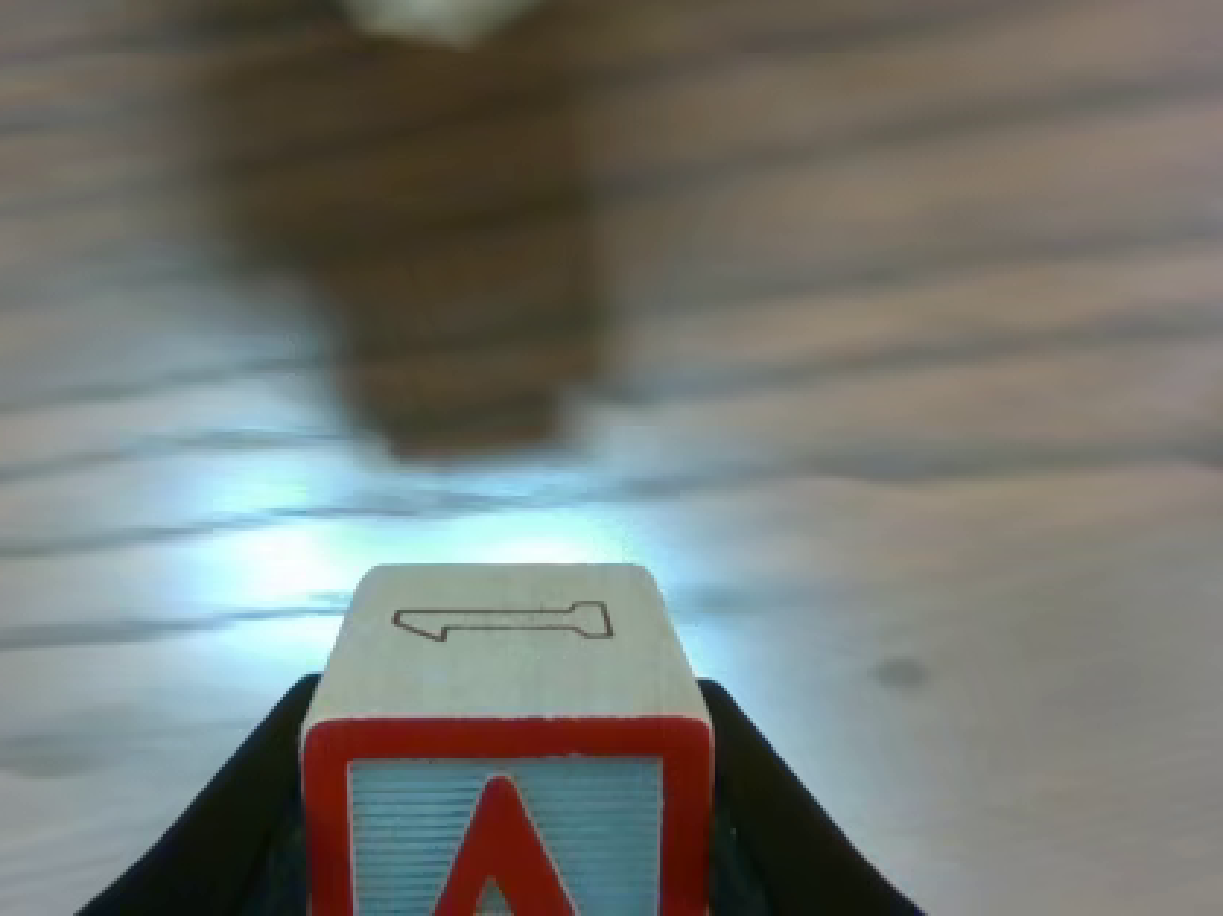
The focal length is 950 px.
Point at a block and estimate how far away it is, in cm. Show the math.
Pixel: (509, 730)
Edge pixels: (302, 740), (710, 740)
Span in the image = 710 - 302 = 408 px
Physical span ≈ 3.0 cm
Distance from the camera = focal length × physical span / span in the image = 950 × 3.0 / 408 = 7.0 cm
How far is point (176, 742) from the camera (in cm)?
13.7
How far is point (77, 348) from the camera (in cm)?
11.4
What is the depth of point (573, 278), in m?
0.115
